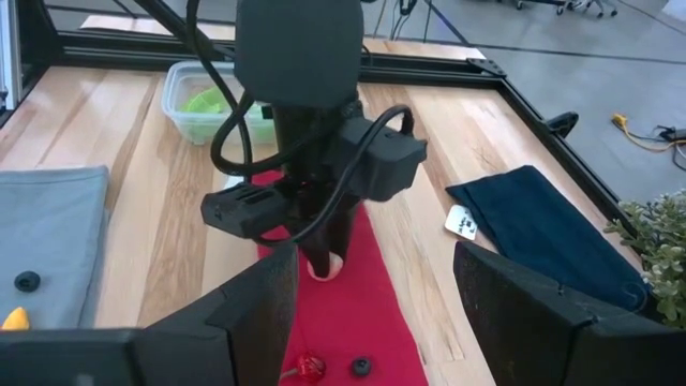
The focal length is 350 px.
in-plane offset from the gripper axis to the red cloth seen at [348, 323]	left 0.7 centimetres, then down 14.9 centimetres
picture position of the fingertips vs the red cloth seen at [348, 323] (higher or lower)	higher
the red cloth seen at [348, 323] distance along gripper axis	14.0 centimetres
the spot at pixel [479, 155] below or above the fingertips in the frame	above
